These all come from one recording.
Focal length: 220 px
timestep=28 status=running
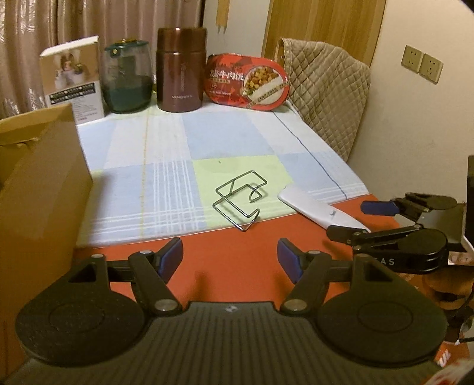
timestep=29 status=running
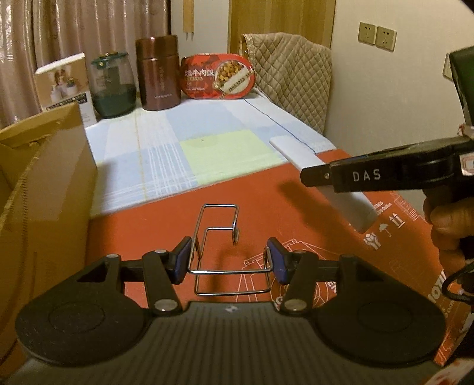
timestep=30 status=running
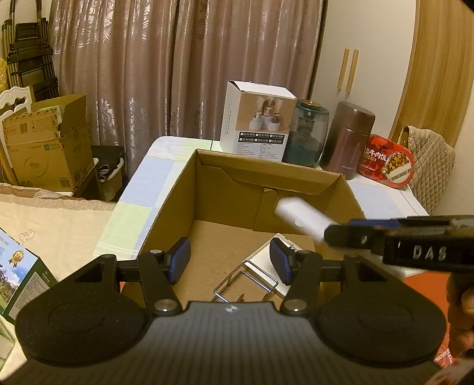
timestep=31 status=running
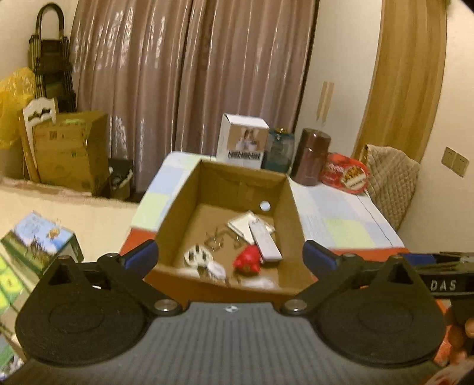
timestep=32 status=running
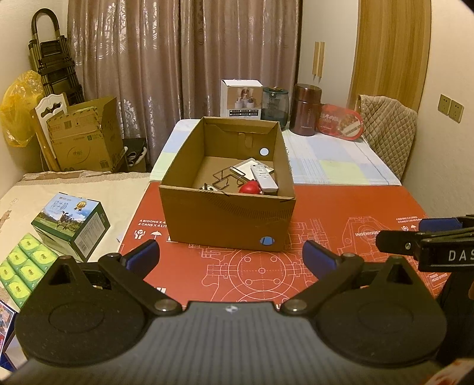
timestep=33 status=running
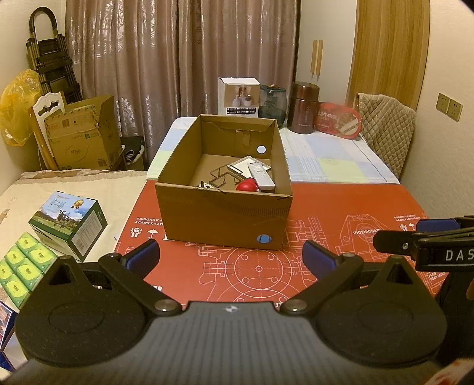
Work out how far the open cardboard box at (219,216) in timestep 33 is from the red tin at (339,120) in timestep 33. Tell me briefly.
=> Around 71.7 centimeters.
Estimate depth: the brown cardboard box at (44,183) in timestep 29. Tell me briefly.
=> 14.5 centimeters.
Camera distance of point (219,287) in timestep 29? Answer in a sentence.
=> Its depth is about 20.0 centimeters.
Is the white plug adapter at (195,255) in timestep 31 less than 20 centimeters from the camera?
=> No.
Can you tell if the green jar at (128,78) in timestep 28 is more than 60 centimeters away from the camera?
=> No.
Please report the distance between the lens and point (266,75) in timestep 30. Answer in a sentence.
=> The depth is 121.9 centimeters.
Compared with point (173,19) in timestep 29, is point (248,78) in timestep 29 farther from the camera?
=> No.
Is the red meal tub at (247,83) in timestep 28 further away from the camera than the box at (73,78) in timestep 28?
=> Yes.
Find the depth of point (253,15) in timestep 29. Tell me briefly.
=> Depth: 56.1 centimeters.
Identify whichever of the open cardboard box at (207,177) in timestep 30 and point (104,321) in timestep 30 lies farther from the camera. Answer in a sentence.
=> The open cardboard box at (207,177) in timestep 30 is deeper.
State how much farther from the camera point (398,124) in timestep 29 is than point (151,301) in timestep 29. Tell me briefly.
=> Roughly 56.6 centimeters farther from the camera.
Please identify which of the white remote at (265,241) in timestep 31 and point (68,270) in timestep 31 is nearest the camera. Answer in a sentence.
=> That's point (68,270) in timestep 31.
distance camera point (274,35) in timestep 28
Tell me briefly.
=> Roughly 51.0 centimeters from the viewpoint.
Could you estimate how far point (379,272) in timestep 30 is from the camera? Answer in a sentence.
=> It's 7.1 centimeters away.
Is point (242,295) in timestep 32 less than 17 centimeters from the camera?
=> No.
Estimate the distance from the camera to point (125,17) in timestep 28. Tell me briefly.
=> 86.1 centimeters or so.
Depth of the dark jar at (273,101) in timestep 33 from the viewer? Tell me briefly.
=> 77.2 centimeters or so.
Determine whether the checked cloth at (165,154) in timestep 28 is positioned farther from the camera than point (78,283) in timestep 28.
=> Yes.
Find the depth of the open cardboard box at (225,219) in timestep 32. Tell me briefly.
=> Around 35.1 centimeters.
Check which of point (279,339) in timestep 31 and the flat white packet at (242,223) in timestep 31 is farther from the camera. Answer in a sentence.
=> The flat white packet at (242,223) in timestep 31 is the farther one.
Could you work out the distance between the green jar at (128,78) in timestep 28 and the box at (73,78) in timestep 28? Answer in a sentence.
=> It comes to 12.3 centimeters.
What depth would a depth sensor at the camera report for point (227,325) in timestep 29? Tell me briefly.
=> About 5.2 centimeters from the camera.
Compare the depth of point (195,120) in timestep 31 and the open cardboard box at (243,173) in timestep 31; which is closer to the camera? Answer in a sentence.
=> The open cardboard box at (243,173) in timestep 31 is closest.
